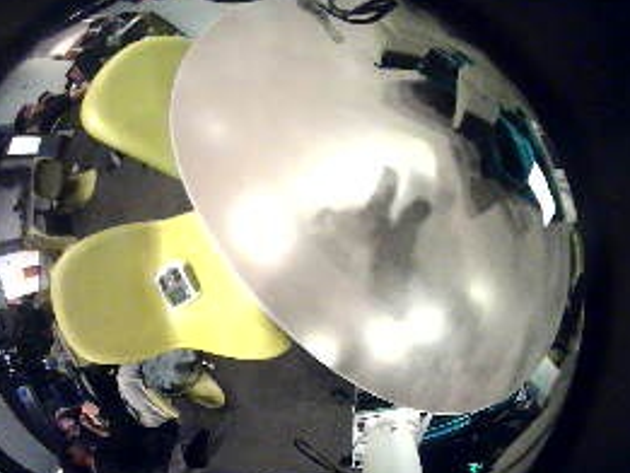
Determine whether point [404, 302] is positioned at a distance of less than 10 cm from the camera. no
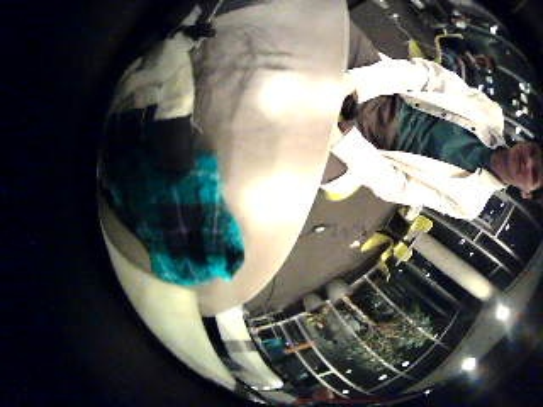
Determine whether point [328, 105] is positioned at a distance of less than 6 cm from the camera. no
